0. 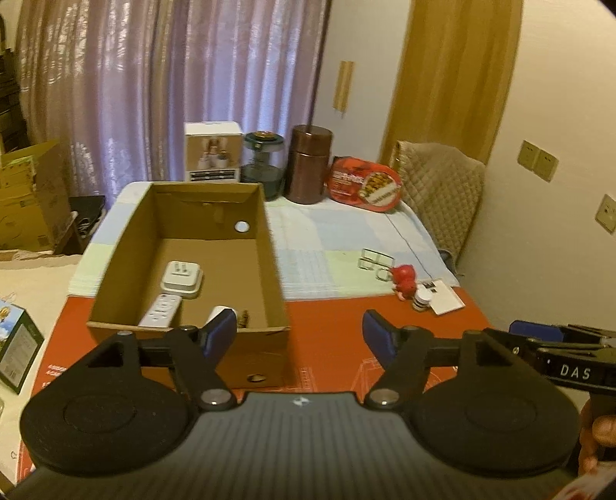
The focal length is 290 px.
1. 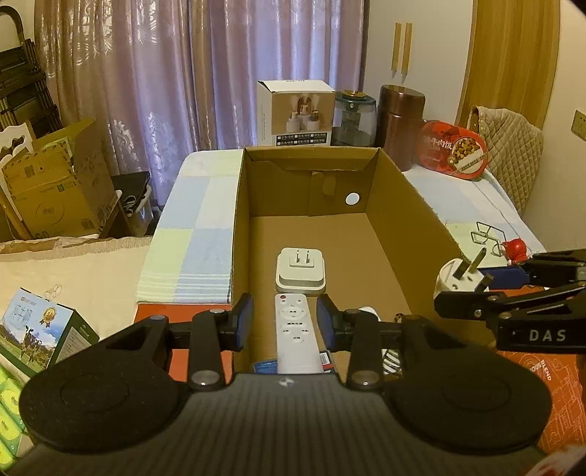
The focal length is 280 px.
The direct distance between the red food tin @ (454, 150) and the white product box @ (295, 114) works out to 423 millimeters.
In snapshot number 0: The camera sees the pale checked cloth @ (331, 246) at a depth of 624 millimeters.
